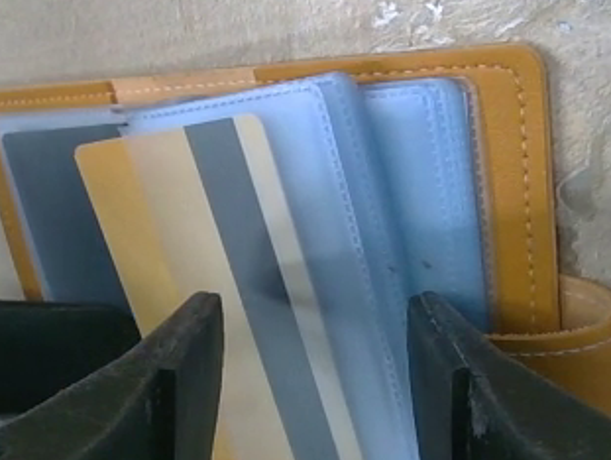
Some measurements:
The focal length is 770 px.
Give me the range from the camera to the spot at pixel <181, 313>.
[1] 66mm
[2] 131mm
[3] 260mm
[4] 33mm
2
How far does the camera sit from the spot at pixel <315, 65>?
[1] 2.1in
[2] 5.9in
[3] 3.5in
2
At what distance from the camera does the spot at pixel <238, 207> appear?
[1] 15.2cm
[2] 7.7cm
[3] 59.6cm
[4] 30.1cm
1
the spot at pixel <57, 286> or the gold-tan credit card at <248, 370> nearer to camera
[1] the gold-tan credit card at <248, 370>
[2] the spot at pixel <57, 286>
1
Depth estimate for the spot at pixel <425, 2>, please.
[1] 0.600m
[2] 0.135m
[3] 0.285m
2
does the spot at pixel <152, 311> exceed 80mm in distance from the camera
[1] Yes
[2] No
1
